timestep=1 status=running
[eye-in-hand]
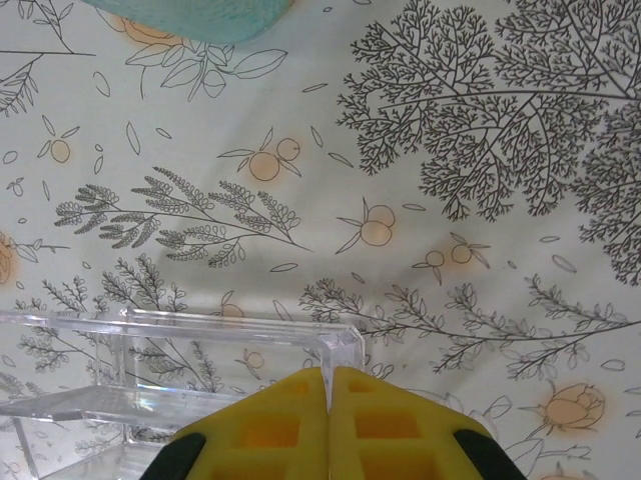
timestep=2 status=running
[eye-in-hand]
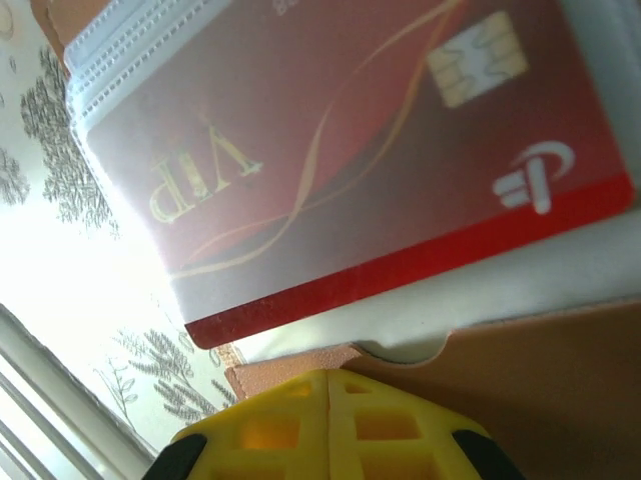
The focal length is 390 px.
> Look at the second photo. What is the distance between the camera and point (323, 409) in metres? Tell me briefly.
Close to 0.070 m.
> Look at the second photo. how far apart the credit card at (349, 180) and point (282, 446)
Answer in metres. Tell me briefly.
It comes to 0.050 m.
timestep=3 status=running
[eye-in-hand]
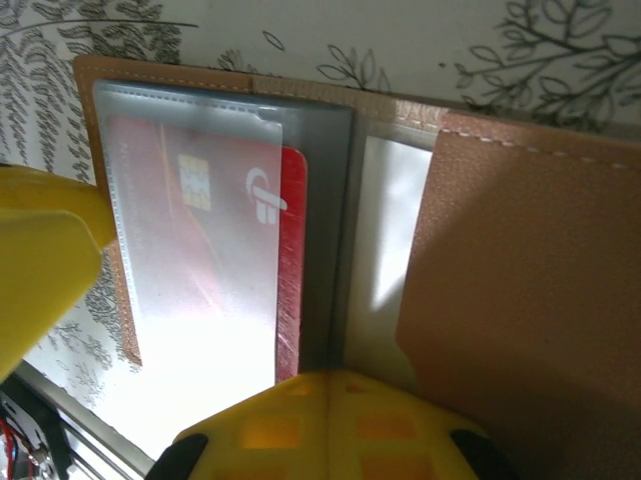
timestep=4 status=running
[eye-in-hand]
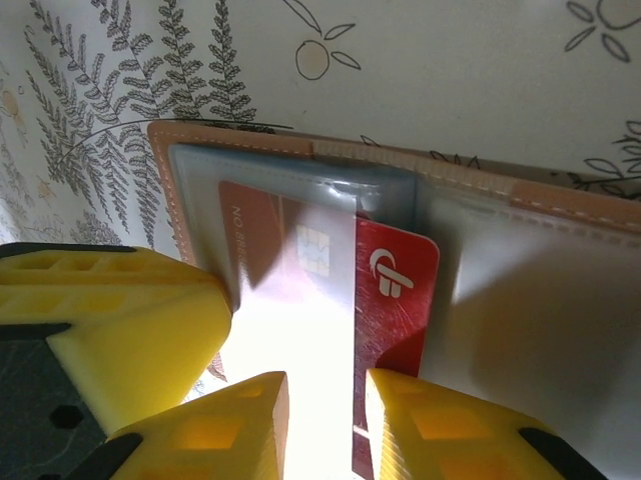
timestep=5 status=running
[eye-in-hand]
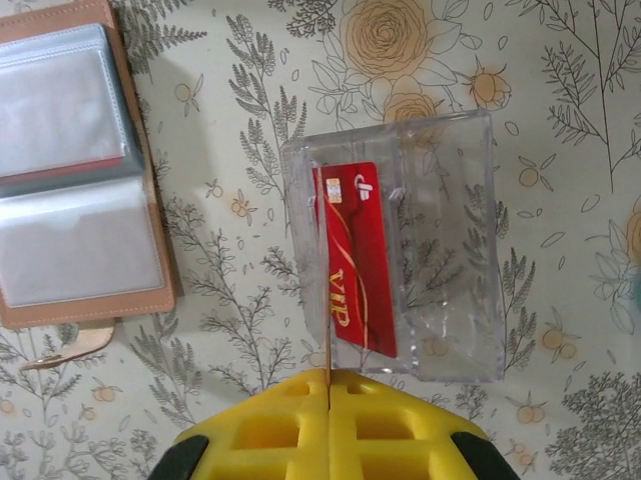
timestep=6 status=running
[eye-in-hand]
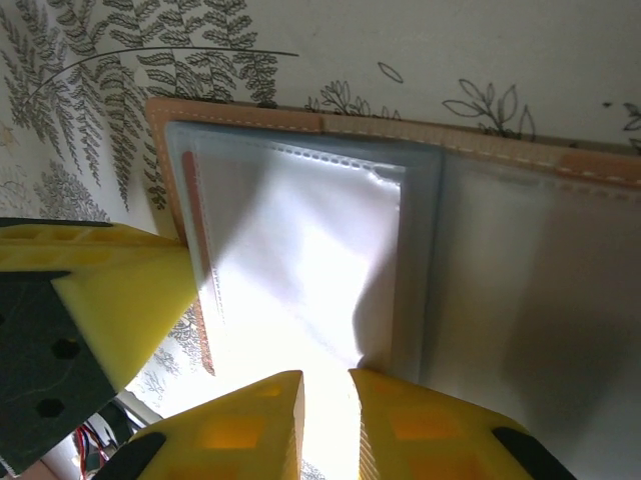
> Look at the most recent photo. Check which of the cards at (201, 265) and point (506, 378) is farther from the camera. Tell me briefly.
I'd go with the cards at (201, 265).
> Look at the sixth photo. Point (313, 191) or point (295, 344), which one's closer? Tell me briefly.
Should be point (313, 191).
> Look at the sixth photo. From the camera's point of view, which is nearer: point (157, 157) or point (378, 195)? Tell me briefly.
Point (378, 195) is nearer.
